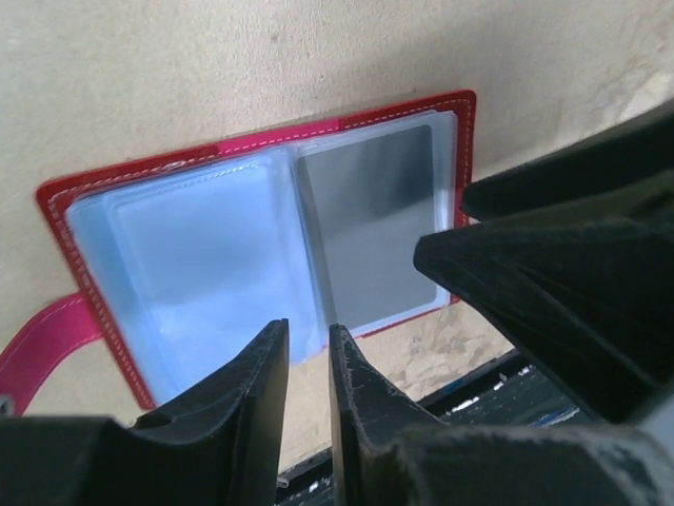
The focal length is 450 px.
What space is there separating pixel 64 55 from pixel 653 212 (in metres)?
0.154

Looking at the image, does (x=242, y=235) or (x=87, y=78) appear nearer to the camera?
(x=87, y=78)

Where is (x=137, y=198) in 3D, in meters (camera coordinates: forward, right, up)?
(0.147, -0.065, 0.018)

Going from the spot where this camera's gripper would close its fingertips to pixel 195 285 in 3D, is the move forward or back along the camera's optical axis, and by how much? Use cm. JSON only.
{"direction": "forward", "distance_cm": 1.8}

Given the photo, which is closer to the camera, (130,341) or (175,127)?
(175,127)

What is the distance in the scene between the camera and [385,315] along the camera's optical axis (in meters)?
0.210

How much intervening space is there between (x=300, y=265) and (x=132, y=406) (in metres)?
0.095

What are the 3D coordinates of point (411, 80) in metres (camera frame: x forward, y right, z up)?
(0.169, 0.028, 0.064)

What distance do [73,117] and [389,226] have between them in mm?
120

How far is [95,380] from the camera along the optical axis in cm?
17.7

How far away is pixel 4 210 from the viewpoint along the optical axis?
138 mm

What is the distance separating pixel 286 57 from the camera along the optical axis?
0.149 metres

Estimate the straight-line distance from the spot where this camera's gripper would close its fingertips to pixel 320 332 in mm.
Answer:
52

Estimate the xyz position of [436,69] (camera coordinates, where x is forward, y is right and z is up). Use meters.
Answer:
(0.170, 0.037, 0.069)

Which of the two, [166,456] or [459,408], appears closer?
[166,456]

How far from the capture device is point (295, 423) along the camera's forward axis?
0.233m

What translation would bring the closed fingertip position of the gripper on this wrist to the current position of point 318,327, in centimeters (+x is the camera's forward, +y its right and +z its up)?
(4.9, 0.1, -0.7)

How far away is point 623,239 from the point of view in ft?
0.344

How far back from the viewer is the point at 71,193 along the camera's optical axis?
142mm

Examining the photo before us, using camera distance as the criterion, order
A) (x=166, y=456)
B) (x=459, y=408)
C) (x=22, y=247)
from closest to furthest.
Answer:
(x=166, y=456)
(x=22, y=247)
(x=459, y=408)

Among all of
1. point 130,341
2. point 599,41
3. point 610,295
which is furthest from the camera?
point 599,41

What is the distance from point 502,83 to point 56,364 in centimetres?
20.0

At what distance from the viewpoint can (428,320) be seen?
23.4cm

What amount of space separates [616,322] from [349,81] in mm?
113

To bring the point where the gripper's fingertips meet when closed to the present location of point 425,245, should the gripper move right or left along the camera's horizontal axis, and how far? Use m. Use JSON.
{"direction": "right", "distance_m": 0.039}

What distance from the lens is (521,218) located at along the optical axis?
0.417 ft

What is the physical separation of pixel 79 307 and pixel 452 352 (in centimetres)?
18.6
